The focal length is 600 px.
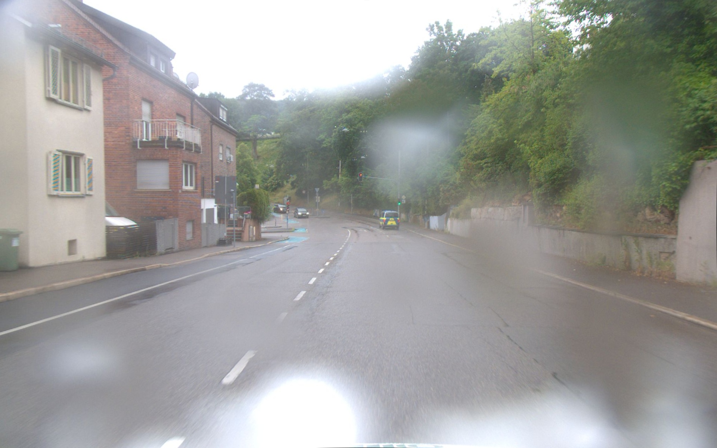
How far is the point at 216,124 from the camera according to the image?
146ft

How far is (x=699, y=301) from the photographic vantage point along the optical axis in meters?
10.9

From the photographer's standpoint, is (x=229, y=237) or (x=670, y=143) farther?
(x=229, y=237)

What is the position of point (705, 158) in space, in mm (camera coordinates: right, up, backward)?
(7596, 1307, -13402)

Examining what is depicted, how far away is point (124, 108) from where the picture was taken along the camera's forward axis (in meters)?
27.0

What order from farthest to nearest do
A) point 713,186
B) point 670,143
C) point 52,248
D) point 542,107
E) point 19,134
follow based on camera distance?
point 542,107, point 52,248, point 19,134, point 670,143, point 713,186

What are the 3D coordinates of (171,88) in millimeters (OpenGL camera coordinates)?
(-10395, 6800, -32525)

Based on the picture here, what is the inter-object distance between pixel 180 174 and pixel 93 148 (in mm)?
7537

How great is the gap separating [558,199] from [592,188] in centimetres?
396

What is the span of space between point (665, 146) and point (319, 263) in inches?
463

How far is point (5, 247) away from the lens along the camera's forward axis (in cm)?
1565

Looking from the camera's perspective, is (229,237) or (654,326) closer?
(654,326)

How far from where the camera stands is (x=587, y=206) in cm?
1994

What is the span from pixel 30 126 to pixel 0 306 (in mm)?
7627

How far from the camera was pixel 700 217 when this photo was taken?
531 inches

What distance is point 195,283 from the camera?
1399cm

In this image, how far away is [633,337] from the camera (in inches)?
321

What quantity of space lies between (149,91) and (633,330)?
26.3 meters

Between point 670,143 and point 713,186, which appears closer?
point 713,186

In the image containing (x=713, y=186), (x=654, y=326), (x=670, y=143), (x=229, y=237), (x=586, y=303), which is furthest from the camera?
(x=229, y=237)

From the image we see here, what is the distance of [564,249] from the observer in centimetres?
2229

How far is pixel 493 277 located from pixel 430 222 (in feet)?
163

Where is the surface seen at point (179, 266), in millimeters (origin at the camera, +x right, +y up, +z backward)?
(-6330, -1497, -20576)
